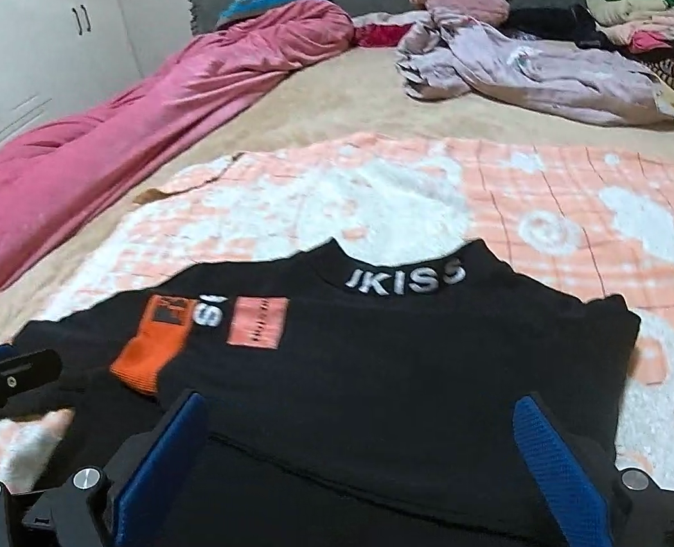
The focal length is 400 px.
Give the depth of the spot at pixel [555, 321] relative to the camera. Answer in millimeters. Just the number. 240
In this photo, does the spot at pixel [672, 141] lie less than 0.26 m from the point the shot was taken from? Nope
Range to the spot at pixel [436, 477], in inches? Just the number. 7.1
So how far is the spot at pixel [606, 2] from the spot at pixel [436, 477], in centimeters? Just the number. 181.9
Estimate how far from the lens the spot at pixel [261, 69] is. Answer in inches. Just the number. 40.7
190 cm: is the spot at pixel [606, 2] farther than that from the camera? Nope
